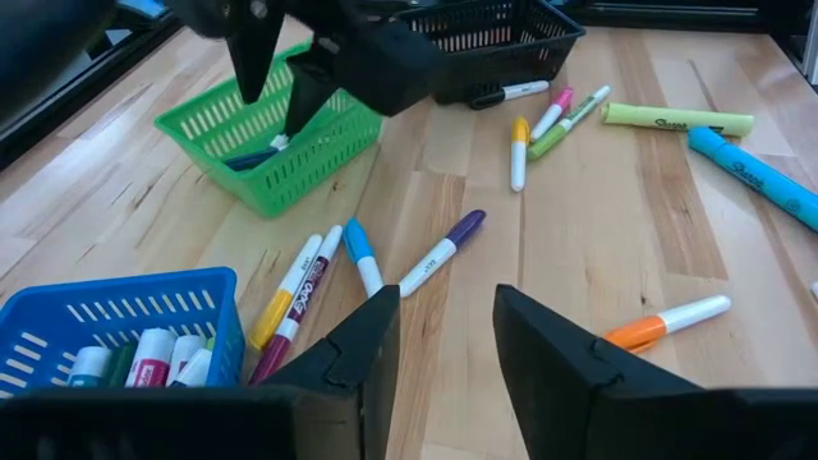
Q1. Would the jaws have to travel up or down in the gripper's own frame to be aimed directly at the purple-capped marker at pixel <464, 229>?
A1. In gripper coordinates, the vertical direction toward the purple-capped marker at pixel <464, 229> is down.

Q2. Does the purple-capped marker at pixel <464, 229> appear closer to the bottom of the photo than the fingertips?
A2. No.

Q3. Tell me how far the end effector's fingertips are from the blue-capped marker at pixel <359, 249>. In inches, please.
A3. 6.9 inches.

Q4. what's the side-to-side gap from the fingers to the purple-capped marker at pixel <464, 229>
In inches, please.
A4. Probably 1.0 inches to the right.

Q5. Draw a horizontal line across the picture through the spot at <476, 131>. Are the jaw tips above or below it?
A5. The jaw tips appear below the spot at <476, 131> in the picture.

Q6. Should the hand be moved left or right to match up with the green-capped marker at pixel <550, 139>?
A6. Right, no doubt.

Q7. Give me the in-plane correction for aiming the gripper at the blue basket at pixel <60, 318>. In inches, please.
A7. 7.7 inches to the left and 2.4 inches down, then it's aligned.

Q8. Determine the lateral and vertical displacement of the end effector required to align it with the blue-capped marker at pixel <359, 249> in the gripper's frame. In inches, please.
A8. To line the gripper up with the blue-capped marker at pixel <359, 249> in its own frame, it should move 1.8 inches to the left and 1.9 inches down.

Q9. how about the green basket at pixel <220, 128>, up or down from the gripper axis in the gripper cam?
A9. Move the hand up.

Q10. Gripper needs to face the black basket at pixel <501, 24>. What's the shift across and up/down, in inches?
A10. Move 3.5 inches to the right and 4.7 inches up to align with the black basket at pixel <501, 24>.

